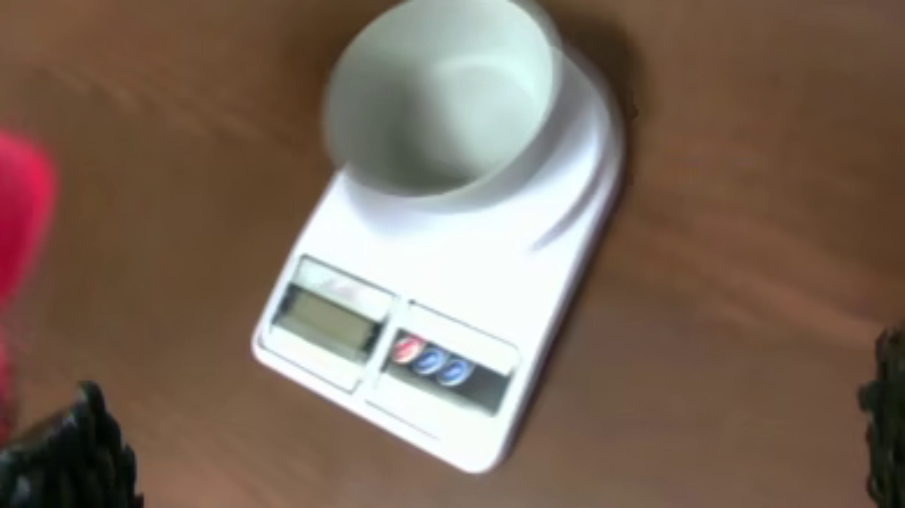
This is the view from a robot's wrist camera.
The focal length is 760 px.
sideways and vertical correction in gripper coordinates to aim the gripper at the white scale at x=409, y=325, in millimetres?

Left 33 mm; down 163 mm.

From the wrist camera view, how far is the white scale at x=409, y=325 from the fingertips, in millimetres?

294 mm.

